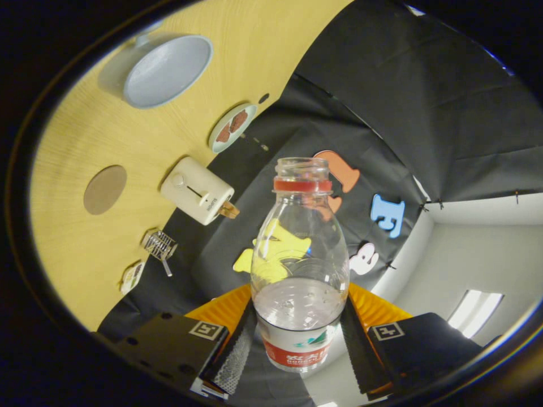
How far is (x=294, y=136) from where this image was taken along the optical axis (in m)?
0.849

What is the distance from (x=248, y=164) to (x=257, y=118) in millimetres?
259

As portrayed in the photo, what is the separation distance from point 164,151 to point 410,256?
2.236m

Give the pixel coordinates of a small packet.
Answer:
(132, 276)

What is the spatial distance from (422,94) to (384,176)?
65.8cm

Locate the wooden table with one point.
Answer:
(102, 130)

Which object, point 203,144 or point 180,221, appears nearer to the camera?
point 203,144

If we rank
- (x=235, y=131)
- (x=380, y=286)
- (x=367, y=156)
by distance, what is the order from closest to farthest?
(x=235, y=131) → (x=367, y=156) → (x=380, y=286)

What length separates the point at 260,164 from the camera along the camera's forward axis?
824 millimetres

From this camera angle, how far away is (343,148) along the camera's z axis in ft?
3.029

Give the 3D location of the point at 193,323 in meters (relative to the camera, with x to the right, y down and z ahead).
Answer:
(-0.041, 0.064, 0.065)

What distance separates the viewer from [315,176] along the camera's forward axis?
90 millimetres

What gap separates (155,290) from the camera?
73.9 cm

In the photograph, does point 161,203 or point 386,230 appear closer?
point 161,203

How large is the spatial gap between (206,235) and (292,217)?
0.769 m

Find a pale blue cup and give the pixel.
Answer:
(167,70)

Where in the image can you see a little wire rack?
(159,246)

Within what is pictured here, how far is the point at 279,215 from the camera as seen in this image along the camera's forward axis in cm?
9.6

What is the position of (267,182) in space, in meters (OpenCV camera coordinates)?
(-0.021, -0.108, 0.841)

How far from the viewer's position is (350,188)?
38.49 inches

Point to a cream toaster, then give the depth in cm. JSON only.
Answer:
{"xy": [196, 190], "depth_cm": 41.7}

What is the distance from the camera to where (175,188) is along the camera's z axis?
16.01 inches

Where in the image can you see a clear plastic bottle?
(300,266)
